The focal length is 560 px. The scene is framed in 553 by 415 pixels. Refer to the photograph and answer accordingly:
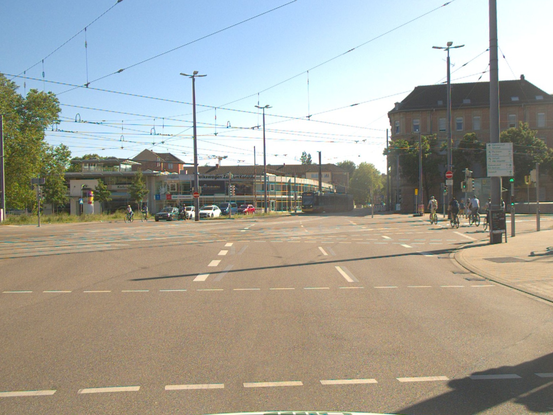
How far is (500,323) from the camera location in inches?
297

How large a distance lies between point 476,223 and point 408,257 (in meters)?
21.1

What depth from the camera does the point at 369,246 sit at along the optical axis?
67.9 feet

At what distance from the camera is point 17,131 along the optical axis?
67.0 metres

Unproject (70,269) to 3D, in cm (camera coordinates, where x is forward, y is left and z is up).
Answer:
(1400, 515, -148)

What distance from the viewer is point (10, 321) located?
7605mm

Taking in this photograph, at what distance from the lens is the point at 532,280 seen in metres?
11.8

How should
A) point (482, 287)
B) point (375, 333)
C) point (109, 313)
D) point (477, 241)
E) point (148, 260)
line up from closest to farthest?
point (375, 333) < point (109, 313) < point (482, 287) < point (148, 260) < point (477, 241)

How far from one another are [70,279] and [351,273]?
20.8 feet

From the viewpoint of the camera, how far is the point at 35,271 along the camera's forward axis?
13.4 meters

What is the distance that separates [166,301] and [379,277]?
5.32m

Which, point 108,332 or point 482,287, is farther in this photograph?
point 482,287

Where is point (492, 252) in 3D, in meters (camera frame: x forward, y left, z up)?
(17.73, -6.88, -1.37)

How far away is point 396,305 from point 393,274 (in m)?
4.29

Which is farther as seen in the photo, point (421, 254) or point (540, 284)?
point (421, 254)

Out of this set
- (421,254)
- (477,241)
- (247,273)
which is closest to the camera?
(247,273)

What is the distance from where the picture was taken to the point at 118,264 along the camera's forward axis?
15.0 m

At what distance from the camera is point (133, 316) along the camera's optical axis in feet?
26.6

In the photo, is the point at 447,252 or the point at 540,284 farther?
the point at 447,252

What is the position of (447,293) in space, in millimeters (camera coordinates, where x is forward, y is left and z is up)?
(10136, -3106, -1495)

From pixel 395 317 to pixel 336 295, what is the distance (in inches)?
88.6

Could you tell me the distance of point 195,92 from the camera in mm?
54836

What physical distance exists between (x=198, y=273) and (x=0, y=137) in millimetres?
60252
